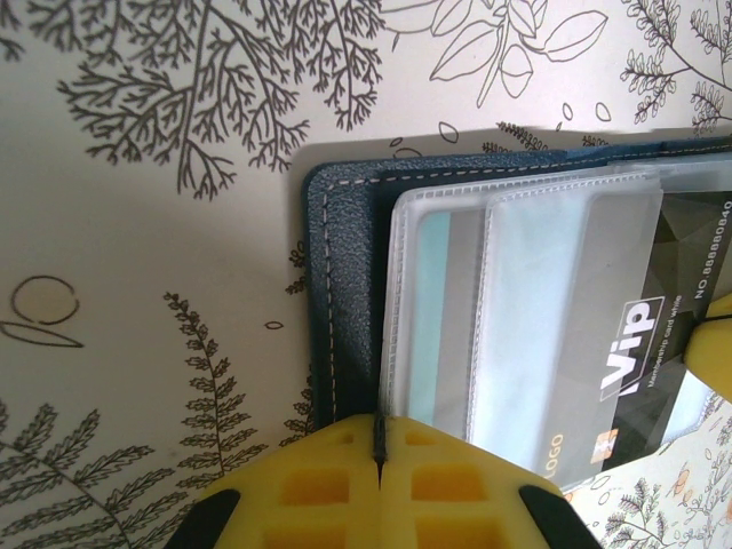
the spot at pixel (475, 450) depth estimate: 7.4 centimeters
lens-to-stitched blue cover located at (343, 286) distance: 8.0 centimeters
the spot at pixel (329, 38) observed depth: 7.0 centimeters
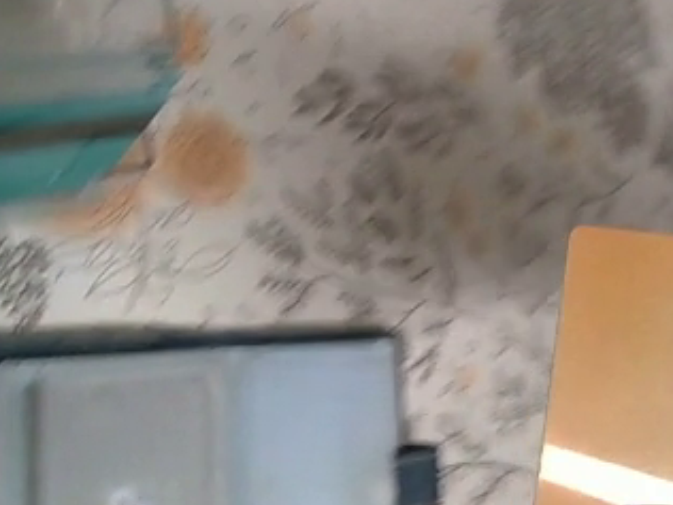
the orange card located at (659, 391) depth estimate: 19.2 centimeters
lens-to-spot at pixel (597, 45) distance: 42.6 centimeters
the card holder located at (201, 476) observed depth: 23.5 centimeters
